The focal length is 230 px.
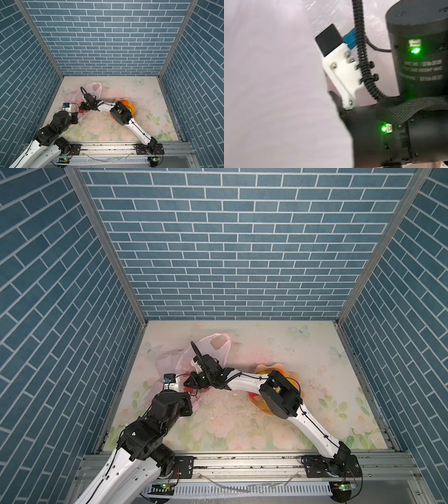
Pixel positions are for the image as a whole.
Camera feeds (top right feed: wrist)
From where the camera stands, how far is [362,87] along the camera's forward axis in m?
0.228

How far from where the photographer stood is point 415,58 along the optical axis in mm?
137

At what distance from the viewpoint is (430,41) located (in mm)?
129

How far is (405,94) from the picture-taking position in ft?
0.509

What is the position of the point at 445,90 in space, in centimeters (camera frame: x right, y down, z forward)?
(6.8, 0.4, 14.1)

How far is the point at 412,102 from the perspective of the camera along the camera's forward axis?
0.152 metres

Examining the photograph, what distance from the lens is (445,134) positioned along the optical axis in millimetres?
155

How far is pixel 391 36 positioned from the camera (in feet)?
0.467

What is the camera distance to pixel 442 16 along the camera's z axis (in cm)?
12.5

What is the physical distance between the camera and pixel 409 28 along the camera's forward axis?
0.131 m
